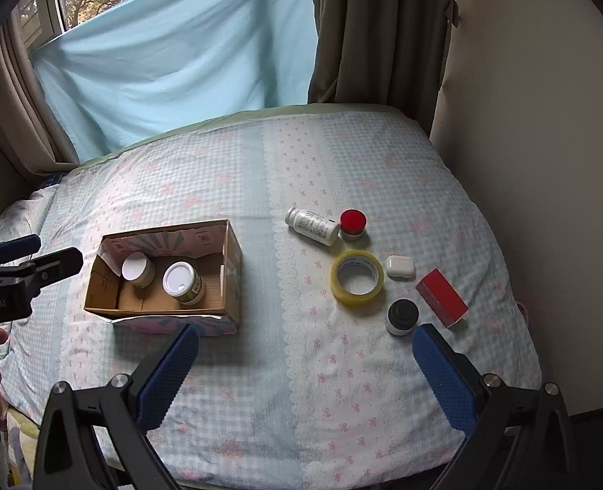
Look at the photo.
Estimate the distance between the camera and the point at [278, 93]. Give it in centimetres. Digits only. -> 95.2
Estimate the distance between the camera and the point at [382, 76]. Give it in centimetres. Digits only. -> 73.5
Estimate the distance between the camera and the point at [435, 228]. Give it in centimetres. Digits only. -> 50.2
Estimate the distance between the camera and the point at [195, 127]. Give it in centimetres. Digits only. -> 77.1
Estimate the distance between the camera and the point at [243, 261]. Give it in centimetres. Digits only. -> 49.0
